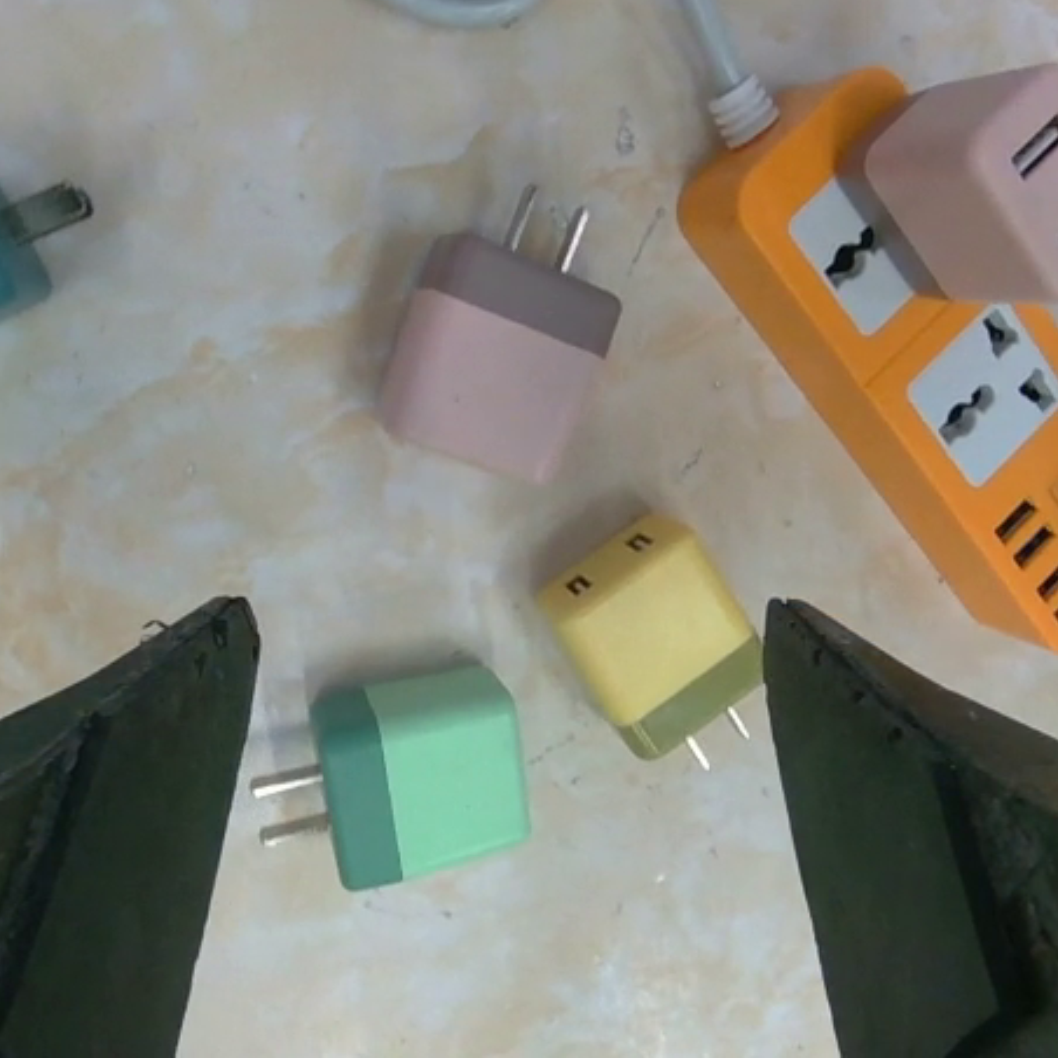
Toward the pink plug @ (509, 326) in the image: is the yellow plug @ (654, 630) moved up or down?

Up.

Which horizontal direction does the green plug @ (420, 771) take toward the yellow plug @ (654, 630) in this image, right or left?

Right.

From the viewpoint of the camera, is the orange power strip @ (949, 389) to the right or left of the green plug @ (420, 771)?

Right.

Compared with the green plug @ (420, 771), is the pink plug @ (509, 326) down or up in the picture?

Up.

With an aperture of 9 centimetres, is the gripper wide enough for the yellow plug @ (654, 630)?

Yep.

